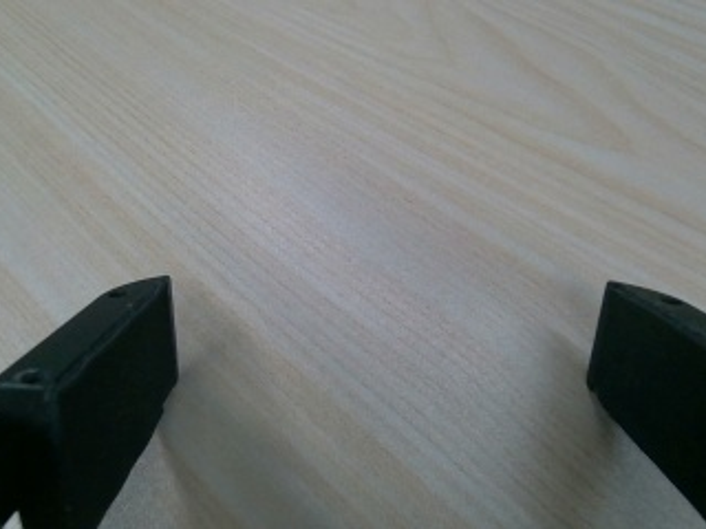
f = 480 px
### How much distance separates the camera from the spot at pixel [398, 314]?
roughly 108 mm

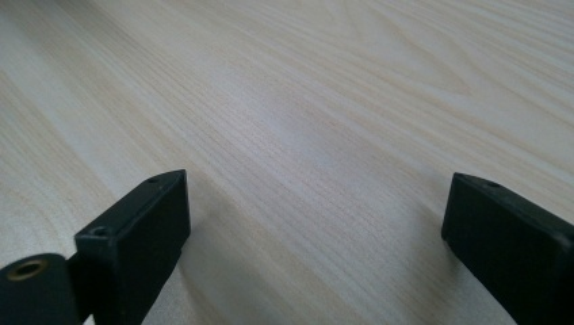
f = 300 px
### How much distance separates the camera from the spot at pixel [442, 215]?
roughly 104 mm

